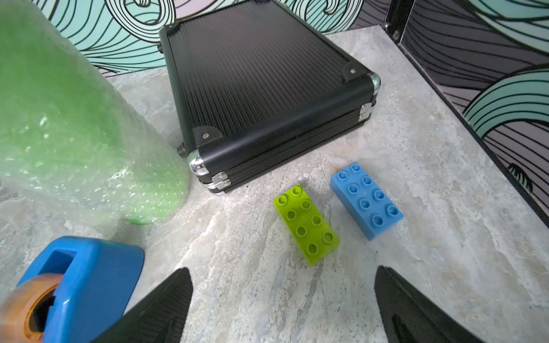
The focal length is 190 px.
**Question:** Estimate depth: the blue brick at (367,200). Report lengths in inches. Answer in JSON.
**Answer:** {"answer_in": 7.0}

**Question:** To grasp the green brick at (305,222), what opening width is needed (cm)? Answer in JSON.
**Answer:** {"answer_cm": 3.1}

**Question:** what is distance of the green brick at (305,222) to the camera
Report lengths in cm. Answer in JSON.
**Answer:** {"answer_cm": 17.7}

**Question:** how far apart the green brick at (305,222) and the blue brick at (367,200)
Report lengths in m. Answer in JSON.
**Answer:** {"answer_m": 0.060}

